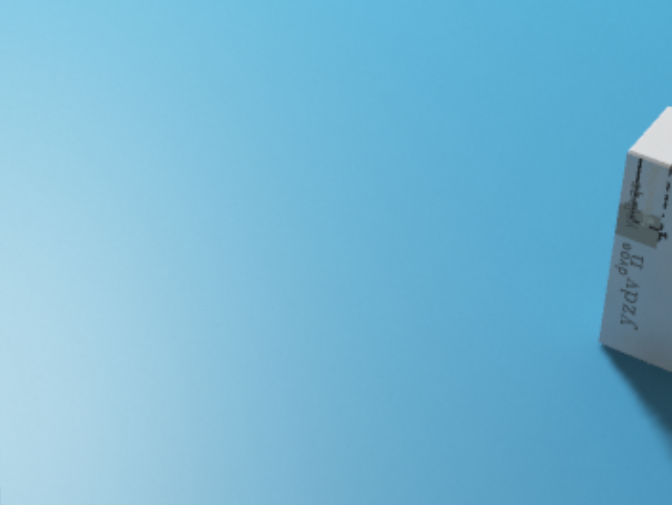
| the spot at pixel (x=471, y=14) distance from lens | 85.0 cm. |
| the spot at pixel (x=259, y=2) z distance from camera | 84.9 cm. |
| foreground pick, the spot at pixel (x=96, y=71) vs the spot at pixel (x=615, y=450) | The spot at pixel (x=615, y=450). |
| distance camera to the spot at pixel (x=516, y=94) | 81.1 cm. |
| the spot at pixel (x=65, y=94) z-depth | 79.8 cm. |
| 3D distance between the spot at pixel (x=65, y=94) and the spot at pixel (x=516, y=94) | 15.4 cm. |
